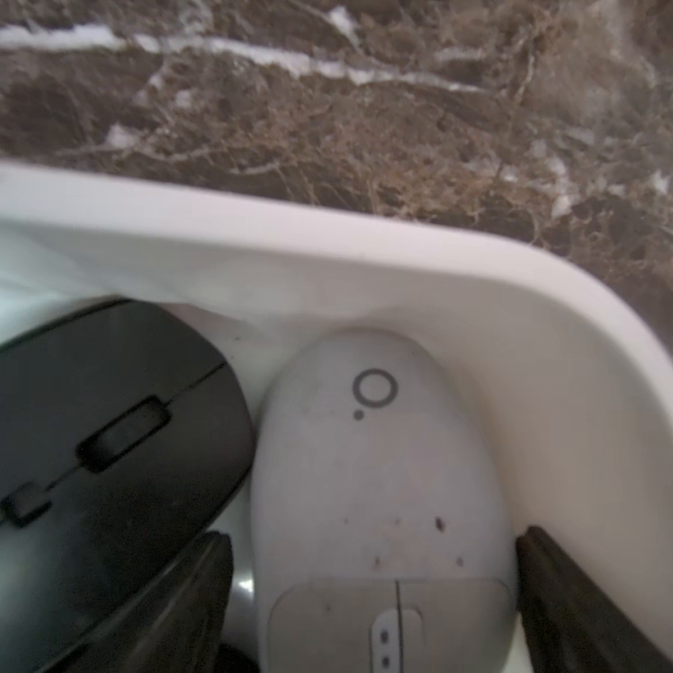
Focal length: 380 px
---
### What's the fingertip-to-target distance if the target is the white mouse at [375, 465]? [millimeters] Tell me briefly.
31 millimetres from the fingertips.

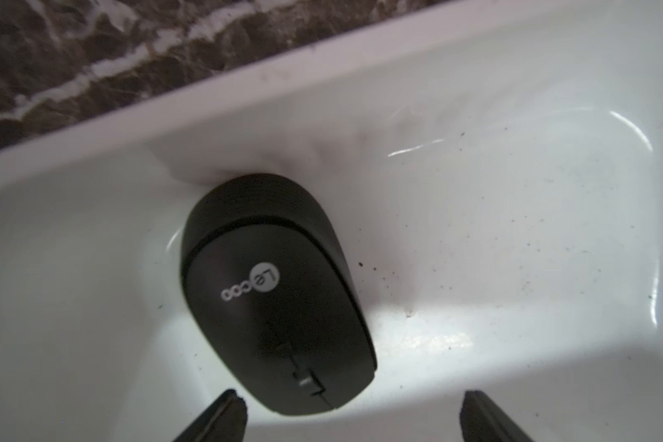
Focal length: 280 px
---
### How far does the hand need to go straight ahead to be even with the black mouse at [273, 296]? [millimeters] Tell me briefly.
Approx. 13 millimetres.

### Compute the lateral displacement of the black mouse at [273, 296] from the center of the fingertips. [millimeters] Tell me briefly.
Best guess: 26 millimetres to the left.

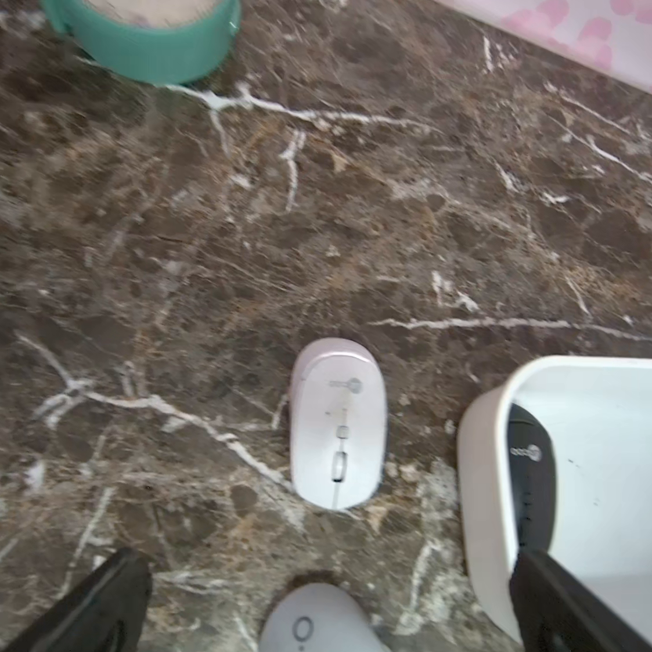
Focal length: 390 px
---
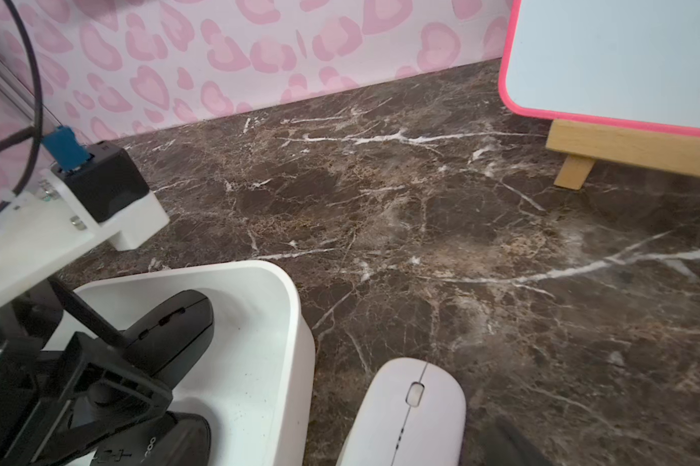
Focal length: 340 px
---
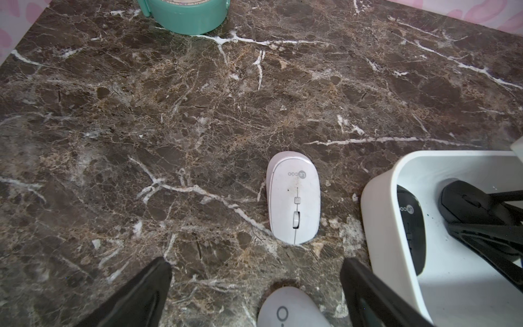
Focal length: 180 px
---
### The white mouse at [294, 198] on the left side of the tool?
No

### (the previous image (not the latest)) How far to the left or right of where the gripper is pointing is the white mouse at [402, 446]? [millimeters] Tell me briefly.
Something like 33 millimetres to the right.

